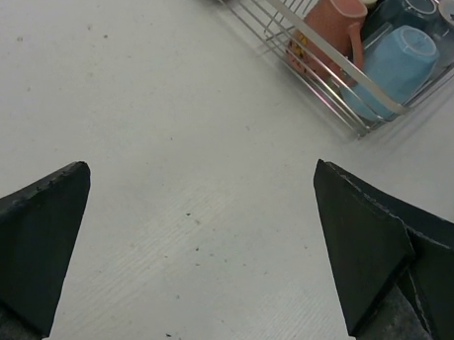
### After a horizontal flip of this photo, the gripper would be on which side of the pink mug: right or left?
Right

### Which direction in the camera image, left or right, would you advise sending the gripper so it ends up farther from the light blue cup?
Left

### Which direction of camera yaw, right or left, would take the pink mug farther from the middle of the image?
Left

